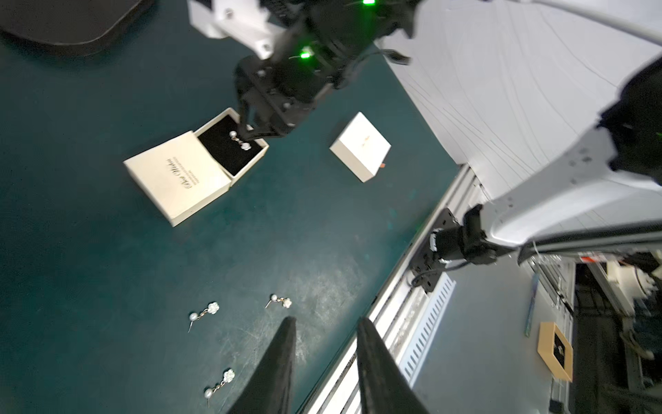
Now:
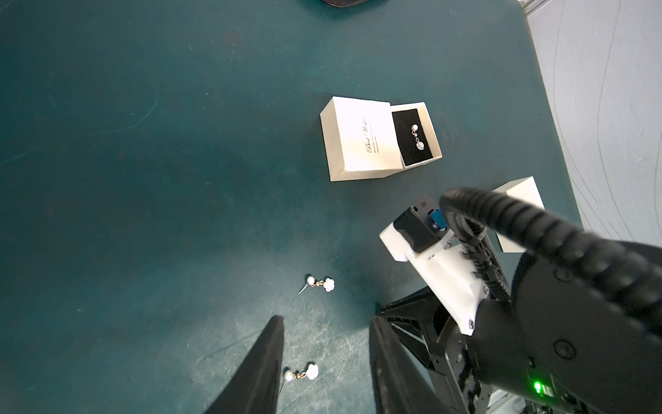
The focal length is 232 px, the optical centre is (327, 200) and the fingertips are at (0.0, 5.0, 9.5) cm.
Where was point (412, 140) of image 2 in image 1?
[235, 146]
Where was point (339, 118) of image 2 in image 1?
[141, 177]
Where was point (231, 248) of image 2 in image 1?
[99, 345]
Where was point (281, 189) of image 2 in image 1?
[124, 265]
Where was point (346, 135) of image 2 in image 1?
[156, 187]
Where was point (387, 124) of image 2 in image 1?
[197, 151]
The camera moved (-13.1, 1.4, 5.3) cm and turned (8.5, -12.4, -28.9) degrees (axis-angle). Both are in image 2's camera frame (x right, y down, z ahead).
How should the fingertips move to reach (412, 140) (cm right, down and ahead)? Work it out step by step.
Match in image 1: (235, 146)
Lens distortion: small
With the camera's turn undone = (235, 146) rotated by (-8.5, 12.4, 28.9) degrees = (315, 159)
Parallax in x = 315 − 412 = -97 px
Pixels from centre = 315 − 327 = -12 px
Depth = (focal length × move right − pixels from centre × move ahead) / parallax = (232 × (-13.1) − (-12) × 5.3) / (-97) = (-3039.2 − (-63.6)) / (-97) = -2975.6 / (-97) = 30.7 cm
Right of the camera ≈ 11.2 cm
Down from the camera ≈ -7.3 cm
From the fingertips = (right, down, depth) − fingertips = (11.2, -7.3, 30.7) − (0.0, 5.0, 9.5) = (11.2, -12.3, 21.2) cm
Between the fingers? no
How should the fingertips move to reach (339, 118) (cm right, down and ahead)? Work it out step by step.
Match in image 1: (141, 177)
Lens distortion: small
With the camera's turn undone = (141, 177) rotated by (-8.5, 12.4, 28.9) degrees = (234, 148)
Parallax in x = 234 − 339 = -105 px
Pixels from centre = 234 − 327 = -93 px
Depth = (focal length × move right − pixels from centre × move ahead) / parallax = (232 × (-13.1) − (-93) × 5.3) / (-105) = (-3039.2 − (-492.9)) / (-105) = -2546.3 / (-105) = 24.3 cm
Right of the camera ≈ 1.2 cm
Down from the camera ≈ -7.9 cm
From the fingertips = (right, down, depth) − fingertips = (1.2, -7.9, 24.3) − (0.0, 5.0, 9.5) = (1.2, -12.9, 14.8) cm
Between the fingers? no
